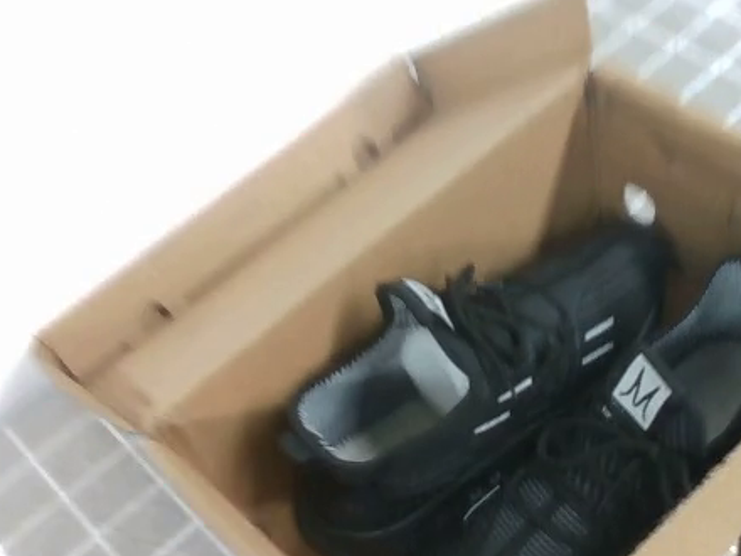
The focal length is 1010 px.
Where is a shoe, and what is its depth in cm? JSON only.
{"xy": [405, 430], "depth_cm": 52.4}
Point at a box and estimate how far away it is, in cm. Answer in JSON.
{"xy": [487, 144], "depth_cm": 56.2}
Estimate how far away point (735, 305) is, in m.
0.514
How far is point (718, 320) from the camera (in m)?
0.517
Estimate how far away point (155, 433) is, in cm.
49.7
